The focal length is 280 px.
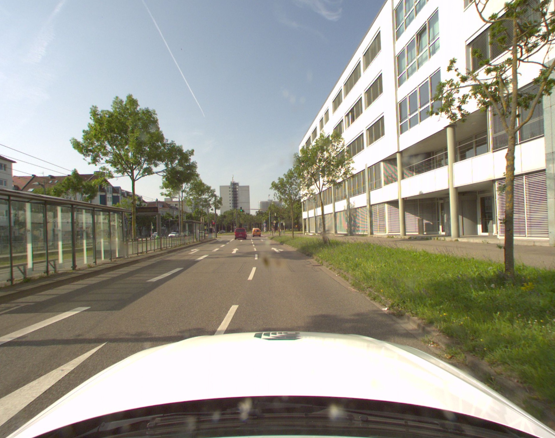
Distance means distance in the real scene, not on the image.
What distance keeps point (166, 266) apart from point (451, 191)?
51.1 ft

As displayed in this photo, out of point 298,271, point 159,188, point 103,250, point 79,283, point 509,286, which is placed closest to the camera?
point 509,286

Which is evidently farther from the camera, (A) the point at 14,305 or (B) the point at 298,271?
(B) the point at 298,271

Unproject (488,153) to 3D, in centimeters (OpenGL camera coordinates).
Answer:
(1004, 306, -1361)

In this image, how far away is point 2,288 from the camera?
6.71m

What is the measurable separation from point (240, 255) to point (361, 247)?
733 cm

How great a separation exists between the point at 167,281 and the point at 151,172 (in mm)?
9014

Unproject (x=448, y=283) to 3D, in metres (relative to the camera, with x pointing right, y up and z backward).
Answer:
(3.39, -1.26, -5.58)

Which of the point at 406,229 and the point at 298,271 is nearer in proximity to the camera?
the point at 298,271

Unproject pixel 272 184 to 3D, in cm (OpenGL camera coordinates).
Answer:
(-61, 373, -3039)

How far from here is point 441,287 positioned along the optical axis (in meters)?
5.22

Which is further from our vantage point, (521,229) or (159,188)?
(159,188)

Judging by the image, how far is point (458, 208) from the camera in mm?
18234

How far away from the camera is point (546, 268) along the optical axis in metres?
5.71

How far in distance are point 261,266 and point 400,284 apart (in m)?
6.50

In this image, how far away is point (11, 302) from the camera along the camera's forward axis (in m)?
6.02

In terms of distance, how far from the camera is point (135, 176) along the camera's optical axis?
16.9 metres

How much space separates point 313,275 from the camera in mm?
9296

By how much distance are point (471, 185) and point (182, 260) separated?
1622cm

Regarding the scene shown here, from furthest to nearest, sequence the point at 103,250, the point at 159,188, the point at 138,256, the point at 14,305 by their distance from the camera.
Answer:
the point at 159,188, the point at 138,256, the point at 103,250, the point at 14,305

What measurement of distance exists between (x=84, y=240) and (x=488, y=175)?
18075 mm

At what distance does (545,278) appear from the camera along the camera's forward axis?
5118 mm

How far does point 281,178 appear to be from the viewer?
3206 centimetres
